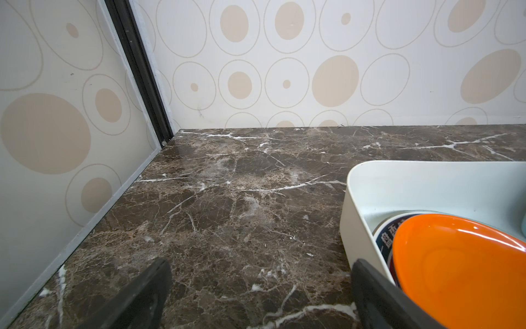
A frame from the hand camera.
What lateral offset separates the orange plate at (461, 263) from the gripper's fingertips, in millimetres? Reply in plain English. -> To line the gripper up with the orange plate at (461, 263), it needs to move 175 mm right.
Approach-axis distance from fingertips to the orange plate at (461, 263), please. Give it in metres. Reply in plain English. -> The fingertips would draw level with the orange plate at (461, 263) after a forward move of 0.043 m.
